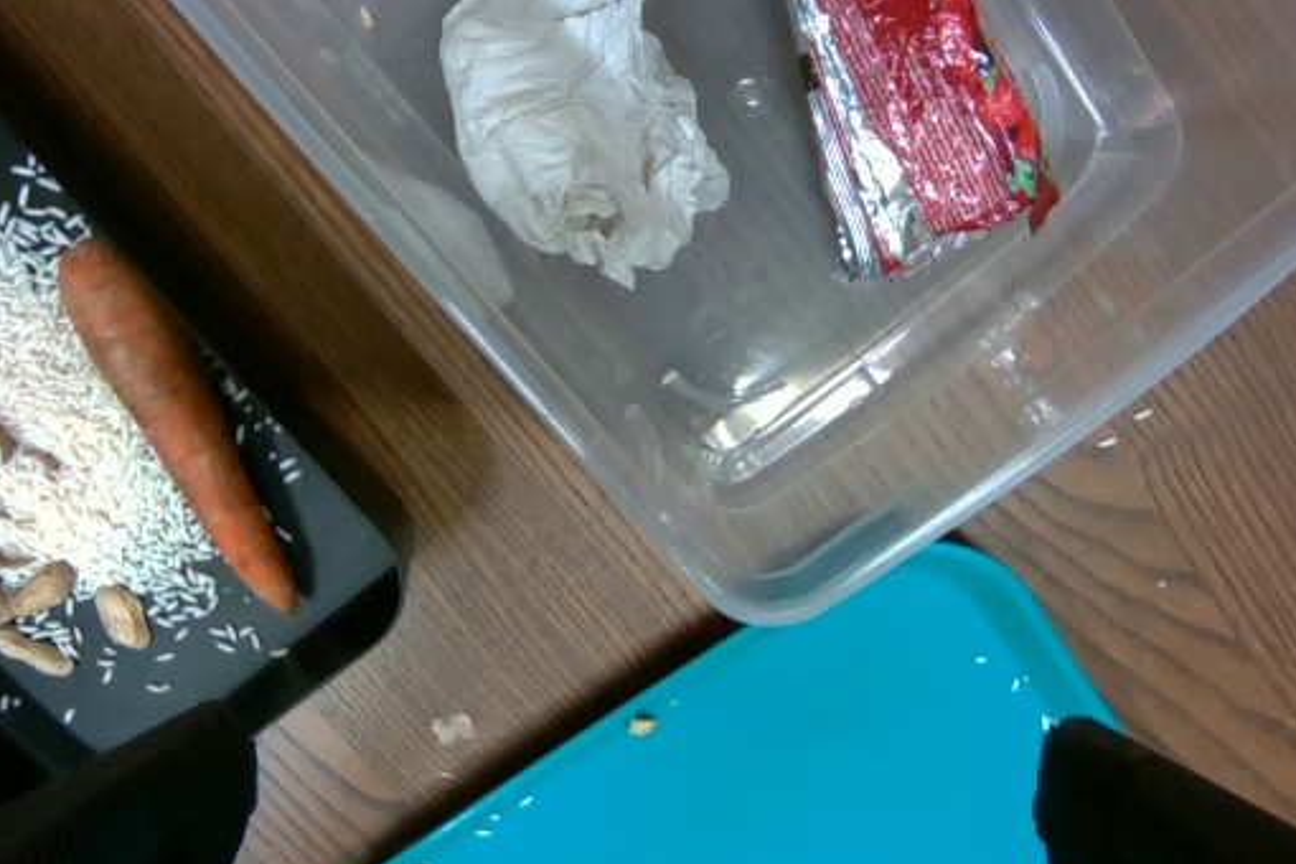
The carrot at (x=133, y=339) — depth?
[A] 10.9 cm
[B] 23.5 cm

[B] 23.5 cm

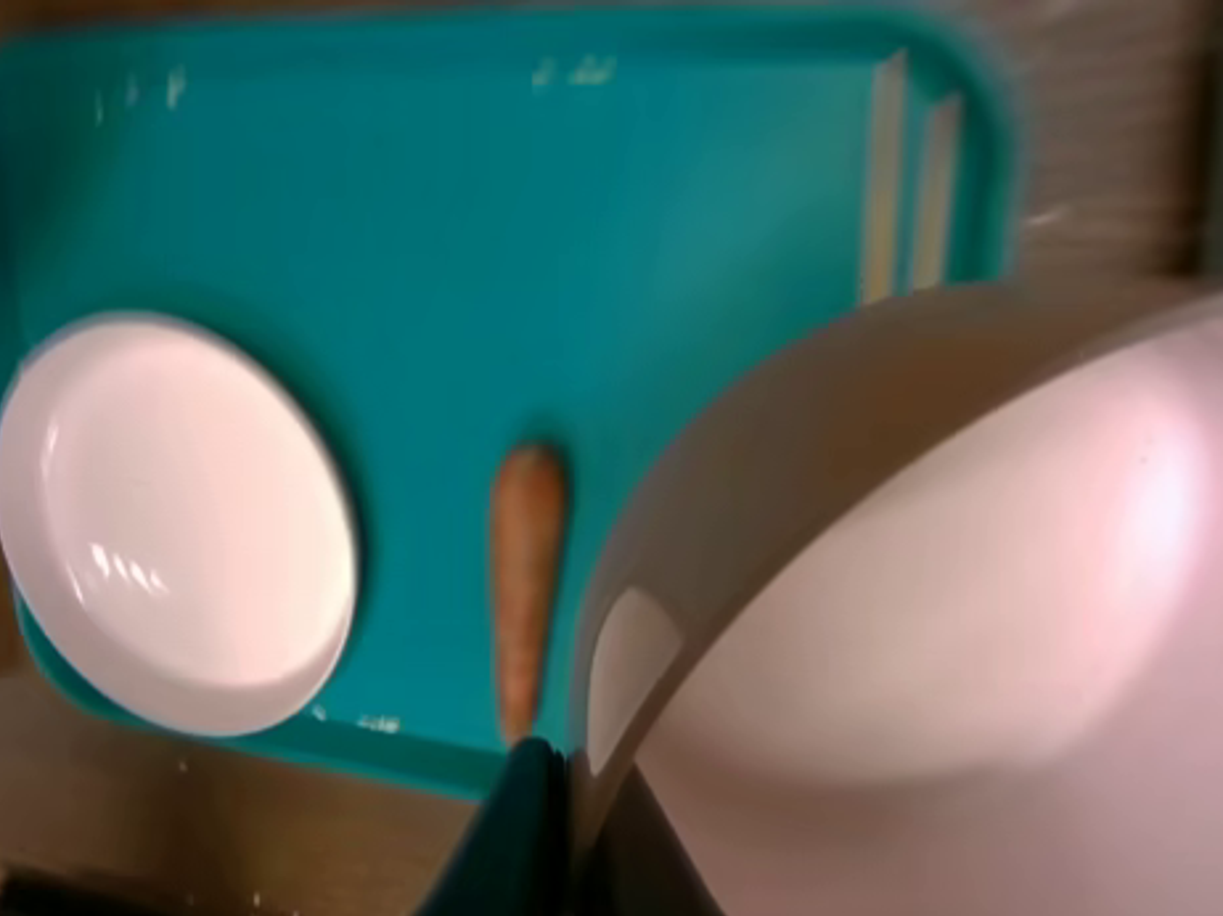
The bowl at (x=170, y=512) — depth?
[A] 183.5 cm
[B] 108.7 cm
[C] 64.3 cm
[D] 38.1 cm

[D] 38.1 cm

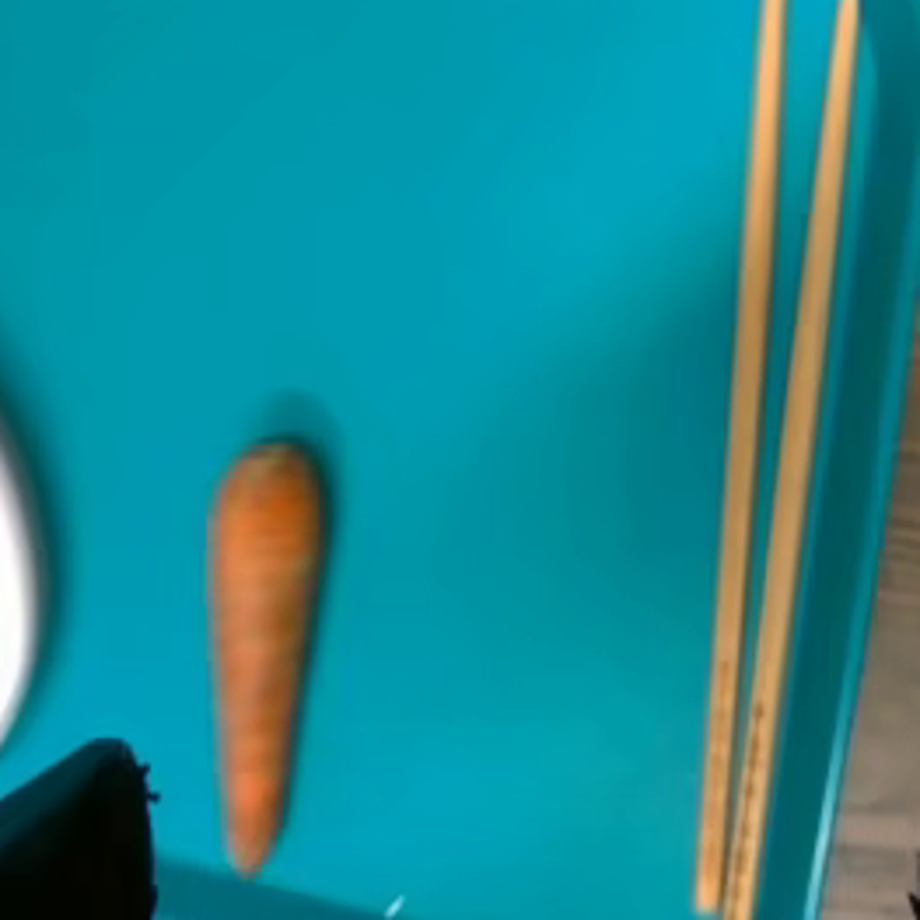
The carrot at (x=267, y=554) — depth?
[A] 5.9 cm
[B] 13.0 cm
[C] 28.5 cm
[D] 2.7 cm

[C] 28.5 cm

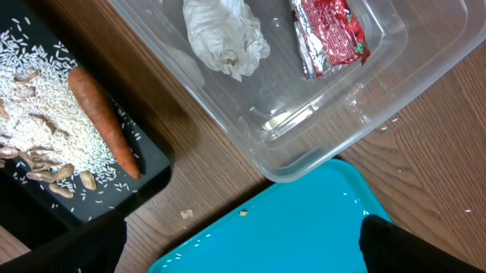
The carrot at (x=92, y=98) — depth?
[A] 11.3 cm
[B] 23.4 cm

[B] 23.4 cm

